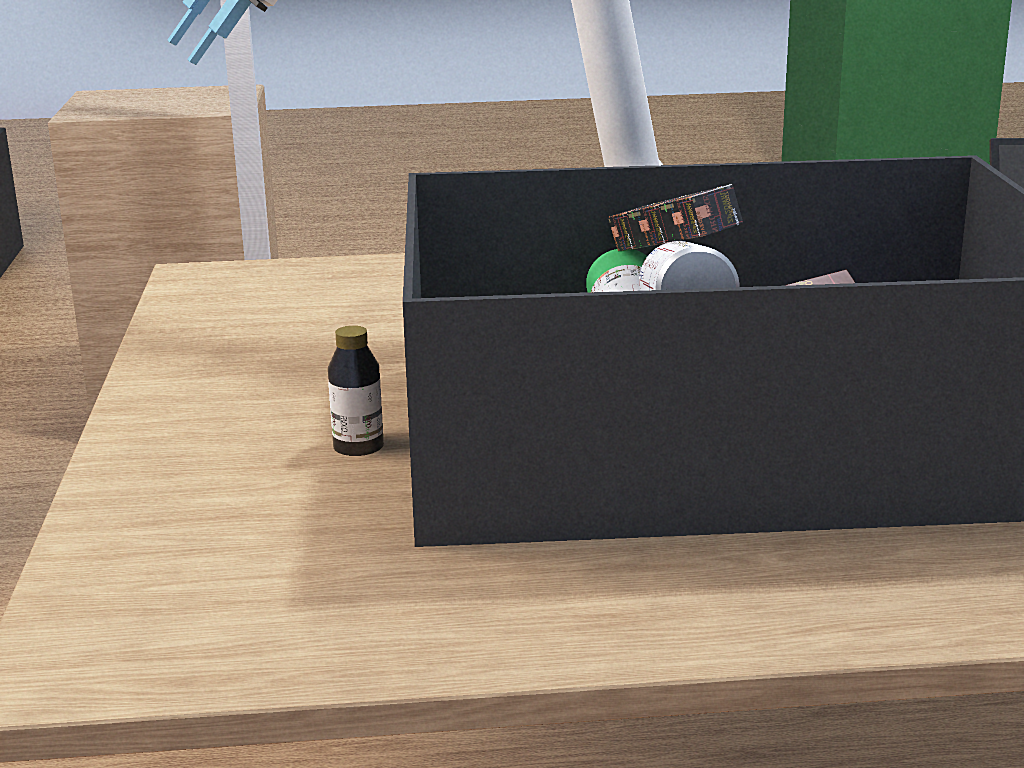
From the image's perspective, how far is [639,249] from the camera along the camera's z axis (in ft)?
5.090

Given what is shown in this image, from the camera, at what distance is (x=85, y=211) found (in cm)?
271.3

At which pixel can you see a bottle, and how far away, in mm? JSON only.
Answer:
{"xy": [355, 394], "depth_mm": 1372}

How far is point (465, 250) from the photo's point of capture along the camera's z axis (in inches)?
60.68

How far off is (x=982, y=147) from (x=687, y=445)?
3.129 meters

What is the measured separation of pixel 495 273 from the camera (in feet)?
5.096

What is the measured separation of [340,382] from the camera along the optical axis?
4.493ft

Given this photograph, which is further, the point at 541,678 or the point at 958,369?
the point at 958,369

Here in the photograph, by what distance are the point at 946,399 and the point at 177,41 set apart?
942 mm

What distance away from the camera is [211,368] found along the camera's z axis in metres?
1.610

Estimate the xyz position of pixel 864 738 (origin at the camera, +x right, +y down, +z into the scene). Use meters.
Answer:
(0.481, 0.484, 1.984)

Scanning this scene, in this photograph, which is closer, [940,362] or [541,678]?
[541,678]

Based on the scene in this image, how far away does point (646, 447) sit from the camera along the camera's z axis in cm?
120.6

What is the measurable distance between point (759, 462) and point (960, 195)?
0.503 meters

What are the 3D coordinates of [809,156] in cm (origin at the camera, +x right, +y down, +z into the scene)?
(86.9, -66.5, 424.8)

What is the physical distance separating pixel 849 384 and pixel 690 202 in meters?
0.238

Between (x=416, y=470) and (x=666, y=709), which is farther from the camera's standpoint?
(x=416, y=470)

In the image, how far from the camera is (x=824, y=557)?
1202 millimetres
